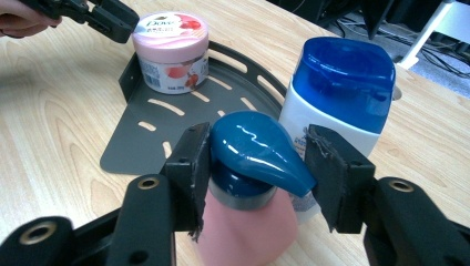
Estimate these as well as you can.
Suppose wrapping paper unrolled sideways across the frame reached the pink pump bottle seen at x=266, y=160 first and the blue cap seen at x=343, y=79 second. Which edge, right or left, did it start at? Left
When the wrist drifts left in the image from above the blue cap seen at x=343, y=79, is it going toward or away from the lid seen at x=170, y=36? Toward
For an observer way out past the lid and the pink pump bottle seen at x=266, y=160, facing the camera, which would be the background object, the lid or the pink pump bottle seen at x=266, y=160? The pink pump bottle
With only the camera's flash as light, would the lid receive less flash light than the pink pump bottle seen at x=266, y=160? Yes
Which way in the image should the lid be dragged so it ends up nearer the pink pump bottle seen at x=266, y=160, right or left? Right
